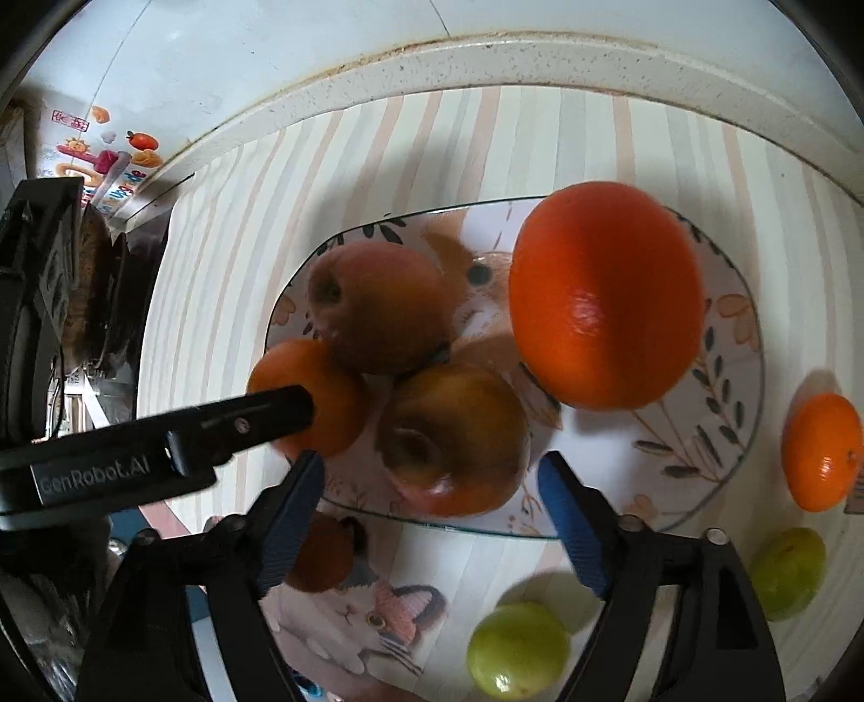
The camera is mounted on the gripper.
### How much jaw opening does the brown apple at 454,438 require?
Approx. 5.7 cm.

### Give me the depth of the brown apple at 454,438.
Approx. 11.1 cm.

